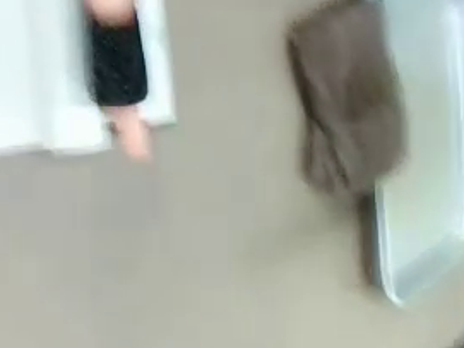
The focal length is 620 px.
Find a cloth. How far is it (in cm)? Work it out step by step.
Pixel: (346, 81)
Edges: (338, 4), (360, 193)
Size in the image = √((360 - 338)² + (193 - 4)²) = 190 px
True size ≈ 17.6 cm
Distance from the camera = focal length · true size / size in the image = 620 · 17.6 / 190 = 57.4 cm
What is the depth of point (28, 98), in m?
0.260
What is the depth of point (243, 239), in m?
0.479
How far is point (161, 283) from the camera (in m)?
0.418
